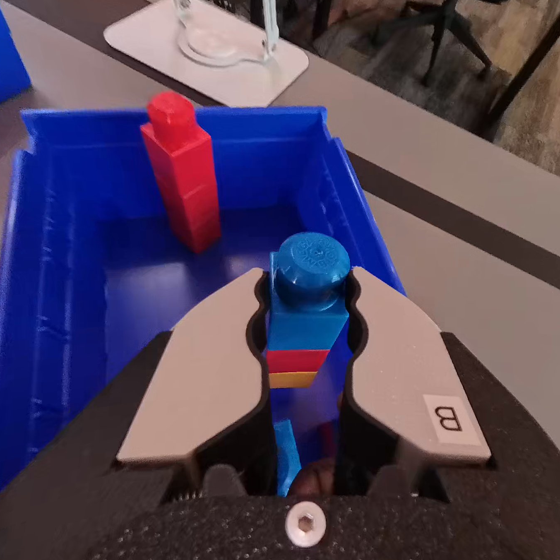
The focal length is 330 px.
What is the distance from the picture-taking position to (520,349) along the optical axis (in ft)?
0.975

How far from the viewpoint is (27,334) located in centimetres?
18.9

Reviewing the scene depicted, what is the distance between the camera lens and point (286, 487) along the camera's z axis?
0.201m

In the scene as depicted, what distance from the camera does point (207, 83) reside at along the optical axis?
432 mm

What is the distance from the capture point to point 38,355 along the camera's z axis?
0.633 ft

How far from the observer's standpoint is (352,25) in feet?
6.304

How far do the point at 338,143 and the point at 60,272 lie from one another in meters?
0.215

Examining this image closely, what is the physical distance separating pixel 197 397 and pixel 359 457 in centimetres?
3.9

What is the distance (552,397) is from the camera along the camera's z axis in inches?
10.90

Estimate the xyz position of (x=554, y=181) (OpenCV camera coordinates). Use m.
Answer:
(0.372, -0.131, 0.417)

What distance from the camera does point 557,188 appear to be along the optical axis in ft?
1.354

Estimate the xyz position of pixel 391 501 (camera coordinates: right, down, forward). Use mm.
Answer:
(18, 35, 50)

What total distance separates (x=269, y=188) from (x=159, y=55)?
26.0 centimetres

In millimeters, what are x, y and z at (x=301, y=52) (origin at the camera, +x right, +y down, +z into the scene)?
(35, -320, 486)

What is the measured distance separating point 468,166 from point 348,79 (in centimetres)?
20.8

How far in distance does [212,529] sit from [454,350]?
0.068 meters

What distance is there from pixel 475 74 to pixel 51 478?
7.986ft

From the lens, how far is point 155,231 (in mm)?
326
